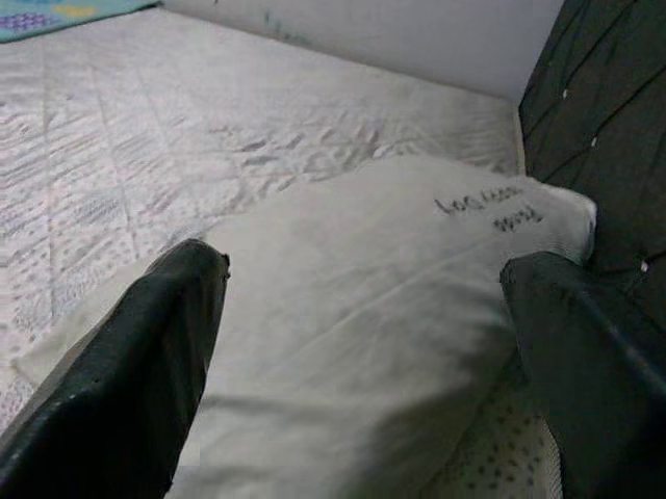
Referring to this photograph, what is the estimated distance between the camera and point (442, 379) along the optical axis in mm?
311

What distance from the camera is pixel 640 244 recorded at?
40.5 cm

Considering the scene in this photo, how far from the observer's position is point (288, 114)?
36.81 inches

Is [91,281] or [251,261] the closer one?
[251,261]

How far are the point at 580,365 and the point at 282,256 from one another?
0.959 ft

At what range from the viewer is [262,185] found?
2.337 ft

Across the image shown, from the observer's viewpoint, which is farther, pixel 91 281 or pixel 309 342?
pixel 91 281

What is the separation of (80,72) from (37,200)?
19.42 inches

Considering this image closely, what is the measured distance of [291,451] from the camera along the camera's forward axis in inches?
9.78

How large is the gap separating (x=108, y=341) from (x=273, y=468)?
21.4cm

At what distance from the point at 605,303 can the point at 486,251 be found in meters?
0.342

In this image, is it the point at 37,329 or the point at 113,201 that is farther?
the point at 113,201

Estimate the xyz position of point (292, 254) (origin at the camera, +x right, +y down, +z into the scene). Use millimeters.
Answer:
(-33, 6, 355)

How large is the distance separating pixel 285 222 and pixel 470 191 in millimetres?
212

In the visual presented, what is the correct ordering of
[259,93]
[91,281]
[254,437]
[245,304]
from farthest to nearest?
[259,93], [91,281], [245,304], [254,437]

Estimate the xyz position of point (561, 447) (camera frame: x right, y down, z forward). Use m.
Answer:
(0.043, 0.038, 0.080)

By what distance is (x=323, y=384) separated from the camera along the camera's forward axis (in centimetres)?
27.7

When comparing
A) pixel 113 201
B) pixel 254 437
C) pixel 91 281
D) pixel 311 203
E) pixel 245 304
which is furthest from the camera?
pixel 113 201

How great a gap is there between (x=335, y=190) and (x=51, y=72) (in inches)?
33.06

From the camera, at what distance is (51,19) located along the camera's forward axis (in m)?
1.154

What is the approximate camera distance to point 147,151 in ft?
2.409

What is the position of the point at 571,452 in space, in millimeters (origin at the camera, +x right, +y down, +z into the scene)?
(43, 37, 77)

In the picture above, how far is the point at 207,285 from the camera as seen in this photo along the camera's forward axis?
0.086 m
